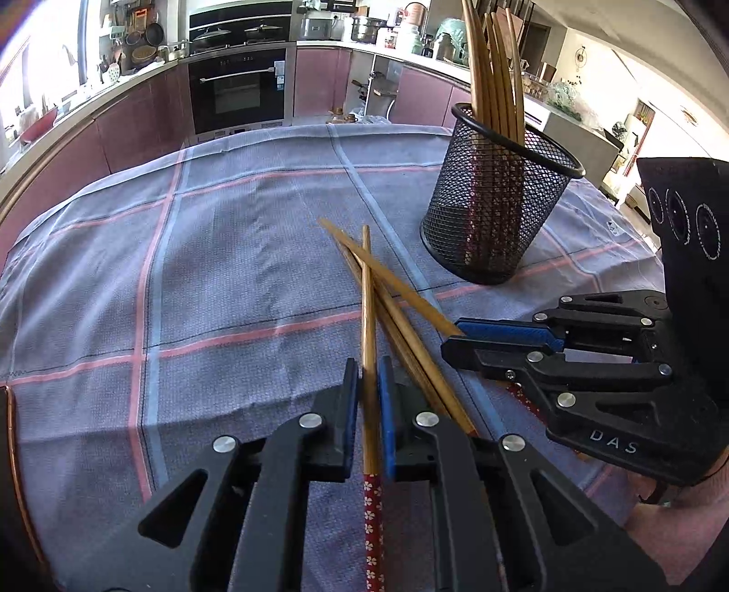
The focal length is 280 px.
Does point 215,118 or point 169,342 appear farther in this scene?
point 215,118

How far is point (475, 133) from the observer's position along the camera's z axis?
116 millimetres

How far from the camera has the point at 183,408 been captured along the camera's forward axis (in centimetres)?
9.9

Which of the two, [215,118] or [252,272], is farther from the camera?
[215,118]

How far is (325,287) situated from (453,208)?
0.089m

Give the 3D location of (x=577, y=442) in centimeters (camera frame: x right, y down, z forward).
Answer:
(7.1, 5.1, 6.5)

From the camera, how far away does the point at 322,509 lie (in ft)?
0.285

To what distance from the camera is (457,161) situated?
0.461 ft

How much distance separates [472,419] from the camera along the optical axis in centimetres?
11.9

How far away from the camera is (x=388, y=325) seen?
142 mm

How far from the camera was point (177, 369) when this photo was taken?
11.0 cm

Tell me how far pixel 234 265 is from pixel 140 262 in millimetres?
74

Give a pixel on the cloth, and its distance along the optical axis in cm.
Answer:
[219, 255], 15.5 cm

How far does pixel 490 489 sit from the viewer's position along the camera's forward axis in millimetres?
60

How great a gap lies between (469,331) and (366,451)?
0.077 m

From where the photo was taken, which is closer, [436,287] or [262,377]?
[262,377]

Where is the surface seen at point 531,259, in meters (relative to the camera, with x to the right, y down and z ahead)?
(0.133, -0.029, 0.199)

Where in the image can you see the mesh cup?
(497, 214)

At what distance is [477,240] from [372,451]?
0.128 m
